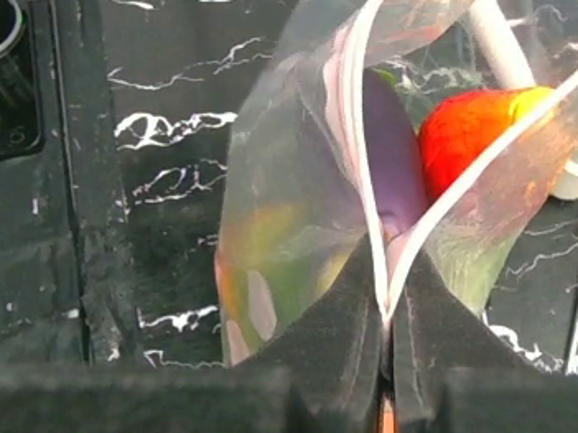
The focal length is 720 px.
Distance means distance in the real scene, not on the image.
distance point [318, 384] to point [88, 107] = 45.8 cm
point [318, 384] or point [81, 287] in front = Point [318, 384]
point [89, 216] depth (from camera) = 47.6 cm
